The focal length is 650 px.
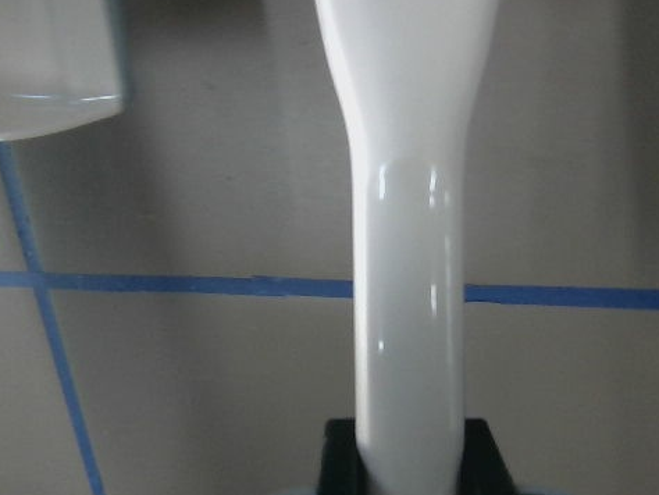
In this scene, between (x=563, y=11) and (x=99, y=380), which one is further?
(x=99, y=380)

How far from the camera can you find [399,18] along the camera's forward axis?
0.124 metres

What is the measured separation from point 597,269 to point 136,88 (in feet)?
0.747

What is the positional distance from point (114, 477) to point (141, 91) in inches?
10.13

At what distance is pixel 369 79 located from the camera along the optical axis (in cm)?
12.8

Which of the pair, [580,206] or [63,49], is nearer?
[580,206]

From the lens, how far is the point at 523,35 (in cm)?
24.8

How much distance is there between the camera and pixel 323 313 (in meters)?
0.329

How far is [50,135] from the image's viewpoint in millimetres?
339

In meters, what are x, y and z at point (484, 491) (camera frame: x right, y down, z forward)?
(0.030, 0.047, 0.125)

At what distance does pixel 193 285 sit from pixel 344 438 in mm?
216

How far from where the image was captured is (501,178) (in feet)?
0.894

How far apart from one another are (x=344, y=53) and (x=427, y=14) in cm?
1.8

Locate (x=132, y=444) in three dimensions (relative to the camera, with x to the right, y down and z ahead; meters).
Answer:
(-0.122, 0.122, 0.410)

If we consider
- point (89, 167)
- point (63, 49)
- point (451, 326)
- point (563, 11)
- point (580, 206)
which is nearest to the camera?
point (451, 326)

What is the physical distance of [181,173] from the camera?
0.322 metres

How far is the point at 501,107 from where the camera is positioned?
0.857ft

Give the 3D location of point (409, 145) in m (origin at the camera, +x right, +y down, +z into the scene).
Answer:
(0.016, -0.020, 0.128)

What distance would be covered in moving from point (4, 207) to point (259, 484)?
0.708ft

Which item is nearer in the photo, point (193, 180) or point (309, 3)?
point (309, 3)

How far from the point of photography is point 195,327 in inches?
14.09

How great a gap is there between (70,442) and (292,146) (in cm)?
26.4

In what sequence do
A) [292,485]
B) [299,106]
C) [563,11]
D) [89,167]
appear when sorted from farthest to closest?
[292,485]
[89,167]
[299,106]
[563,11]
